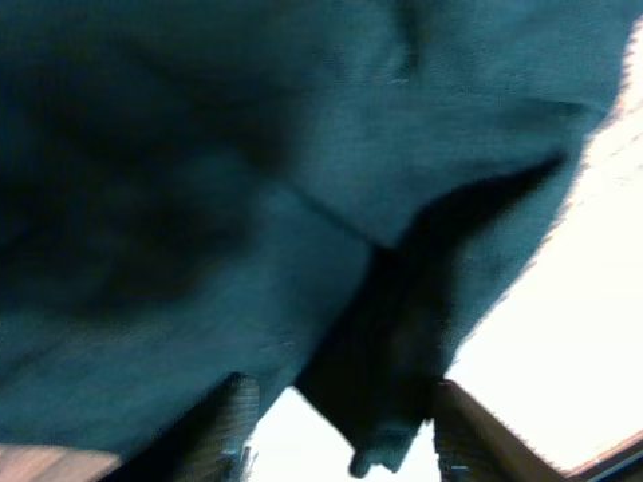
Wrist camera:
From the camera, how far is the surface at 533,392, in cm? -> I'd say 18.9 centimeters.
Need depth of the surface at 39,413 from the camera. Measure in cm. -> The surface at 39,413 sits about 13.1 centimeters away.
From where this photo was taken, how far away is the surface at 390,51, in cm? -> It's 11.1 centimeters away.
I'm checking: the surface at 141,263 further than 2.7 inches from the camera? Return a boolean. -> True
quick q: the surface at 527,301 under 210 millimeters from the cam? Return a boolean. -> True
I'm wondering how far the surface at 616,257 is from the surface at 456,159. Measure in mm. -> Approximately 92 millimeters.
